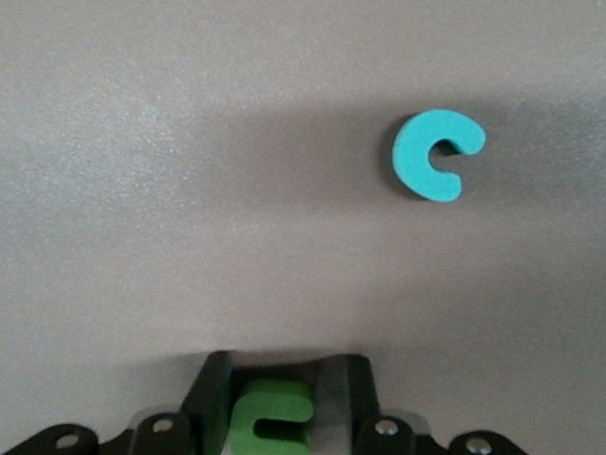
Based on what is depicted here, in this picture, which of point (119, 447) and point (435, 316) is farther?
point (435, 316)

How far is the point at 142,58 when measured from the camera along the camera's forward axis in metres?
0.146

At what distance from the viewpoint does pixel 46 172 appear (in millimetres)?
152

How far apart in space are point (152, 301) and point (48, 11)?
8.8 centimetres

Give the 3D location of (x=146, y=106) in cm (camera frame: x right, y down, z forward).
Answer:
(-4.5, -3.5, 14.8)

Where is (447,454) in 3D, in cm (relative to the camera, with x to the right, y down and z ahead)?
(3.2, 5.0, 11.5)

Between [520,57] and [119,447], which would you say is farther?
[520,57]

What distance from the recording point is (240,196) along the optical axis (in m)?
0.151

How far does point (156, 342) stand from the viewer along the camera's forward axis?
15.9 centimetres

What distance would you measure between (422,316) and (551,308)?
3.8 cm

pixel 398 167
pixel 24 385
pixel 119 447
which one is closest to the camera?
pixel 119 447

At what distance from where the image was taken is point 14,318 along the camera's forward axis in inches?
6.27

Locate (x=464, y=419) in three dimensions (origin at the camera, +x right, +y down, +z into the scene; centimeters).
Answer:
(4.9, 5.8, 15.8)

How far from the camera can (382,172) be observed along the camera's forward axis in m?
0.148

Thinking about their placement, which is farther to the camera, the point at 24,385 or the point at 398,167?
the point at 24,385

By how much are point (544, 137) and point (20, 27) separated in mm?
152

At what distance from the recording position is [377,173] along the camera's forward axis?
14.8 centimetres

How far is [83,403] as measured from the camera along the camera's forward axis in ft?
0.533

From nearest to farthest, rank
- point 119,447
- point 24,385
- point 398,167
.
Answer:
point 119,447 < point 398,167 < point 24,385

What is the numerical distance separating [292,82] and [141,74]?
43 mm

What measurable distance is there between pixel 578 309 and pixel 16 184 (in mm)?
169

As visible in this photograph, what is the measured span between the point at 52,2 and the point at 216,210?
74mm

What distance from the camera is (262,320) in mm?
156
